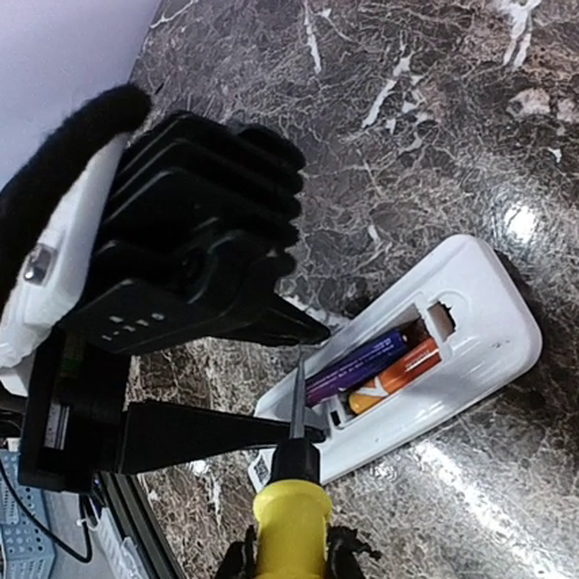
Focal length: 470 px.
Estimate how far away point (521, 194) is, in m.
0.139
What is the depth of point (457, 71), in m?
0.158
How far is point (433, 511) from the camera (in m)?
0.155
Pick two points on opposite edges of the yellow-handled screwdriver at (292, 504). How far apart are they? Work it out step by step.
Real size ≈ 1.8 cm
Edges: (254, 504), (331, 505)
Size in pixels = √((331 − 254)² + (505 − 504)²) = 77 px
